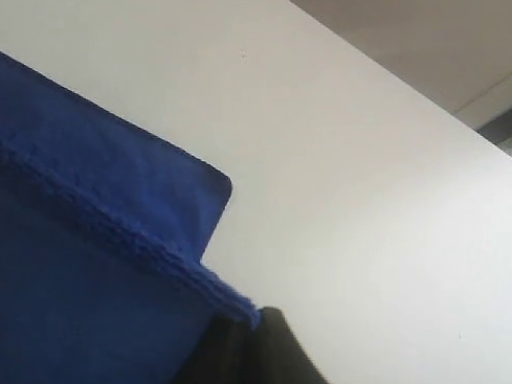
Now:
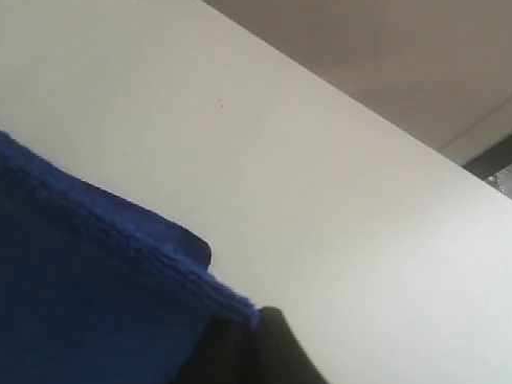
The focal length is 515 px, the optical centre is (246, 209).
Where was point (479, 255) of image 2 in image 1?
[478, 207]
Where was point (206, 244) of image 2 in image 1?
[227, 179]
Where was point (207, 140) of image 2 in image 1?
[230, 87]
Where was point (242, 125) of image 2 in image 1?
[262, 74]
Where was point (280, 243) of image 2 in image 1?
[294, 184]
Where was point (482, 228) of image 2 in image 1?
[482, 182]
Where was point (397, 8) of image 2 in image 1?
out of view
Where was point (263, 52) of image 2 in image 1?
[284, 7]
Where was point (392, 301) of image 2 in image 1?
[394, 243]
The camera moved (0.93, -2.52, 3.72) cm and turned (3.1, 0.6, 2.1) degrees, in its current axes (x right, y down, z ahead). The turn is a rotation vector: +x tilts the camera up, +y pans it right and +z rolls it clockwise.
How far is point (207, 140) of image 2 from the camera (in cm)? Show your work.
Match in image 1: (230, 87)
Lens distortion: small
With the camera's turn undone = (230, 87) rotated by (-3.1, -0.6, -2.1) degrees = (221, 117)
Disparity in y = 117 - 140 = -23 px
Pixels from centre = 117 - 209 = -92 px
Depth = (focal length * move down - pixels from centre * move ahead) / disparity = (515 * (-2.52) - (-92) * 3.72) / (-23) = (-1297.8 - (-342.24)) / (-23) = -955.56 / (-23) = 41.5 cm
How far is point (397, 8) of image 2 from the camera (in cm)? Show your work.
Match in image 1: out of view, so can't triangulate
Estimated depth ~ 76.7 cm
